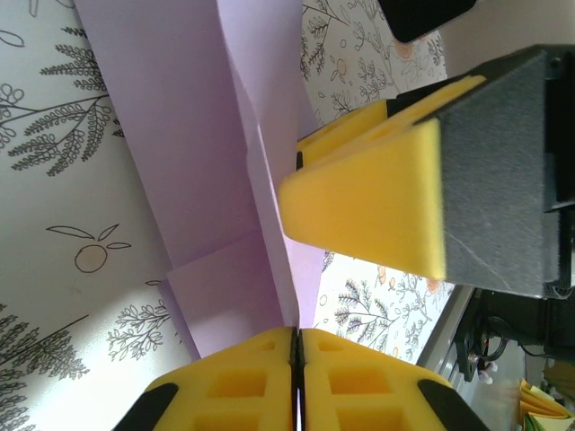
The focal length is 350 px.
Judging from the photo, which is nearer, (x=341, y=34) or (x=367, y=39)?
(x=341, y=34)

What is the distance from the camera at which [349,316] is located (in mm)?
209

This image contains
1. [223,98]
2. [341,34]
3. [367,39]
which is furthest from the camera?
[367,39]

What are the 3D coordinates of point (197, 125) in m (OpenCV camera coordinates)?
(-0.030, -0.029, 0.113)

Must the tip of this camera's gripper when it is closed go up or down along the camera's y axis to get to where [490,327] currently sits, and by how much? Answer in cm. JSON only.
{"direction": "down", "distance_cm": 10.4}

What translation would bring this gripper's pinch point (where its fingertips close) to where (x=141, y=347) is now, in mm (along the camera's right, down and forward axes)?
(-49, 8, 17)

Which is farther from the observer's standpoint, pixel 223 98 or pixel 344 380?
pixel 223 98

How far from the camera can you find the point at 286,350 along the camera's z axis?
0.250 ft

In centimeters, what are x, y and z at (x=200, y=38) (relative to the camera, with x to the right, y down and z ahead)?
(-2.9, -5.7, 11.2)

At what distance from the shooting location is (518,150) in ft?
0.249

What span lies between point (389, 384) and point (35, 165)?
9.7 cm

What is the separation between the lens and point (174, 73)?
0.355 ft

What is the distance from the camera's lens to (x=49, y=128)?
91 mm

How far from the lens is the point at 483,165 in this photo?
74mm

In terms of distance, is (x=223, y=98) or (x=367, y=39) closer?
(x=223, y=98)

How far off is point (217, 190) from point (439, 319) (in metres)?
0.310

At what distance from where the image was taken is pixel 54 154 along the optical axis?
3.61 inches

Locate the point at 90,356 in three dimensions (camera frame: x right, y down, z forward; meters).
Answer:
(-0.058, 0.040, 0.099)

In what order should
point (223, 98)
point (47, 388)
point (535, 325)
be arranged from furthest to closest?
point (535, 325), point (223, 98), point (47, 388)

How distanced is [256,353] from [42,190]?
0.069m

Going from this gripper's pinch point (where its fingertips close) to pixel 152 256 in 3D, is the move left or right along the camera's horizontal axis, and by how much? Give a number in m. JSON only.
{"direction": "left", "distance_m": 0.047}

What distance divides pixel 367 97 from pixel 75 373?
20.2 cm

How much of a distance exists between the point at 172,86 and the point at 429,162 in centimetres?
8.1

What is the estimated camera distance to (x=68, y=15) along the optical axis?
0.306 feet

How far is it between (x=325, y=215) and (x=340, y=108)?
0.130m

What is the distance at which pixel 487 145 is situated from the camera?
74 millimetres

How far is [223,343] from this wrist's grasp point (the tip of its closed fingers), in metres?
0.043
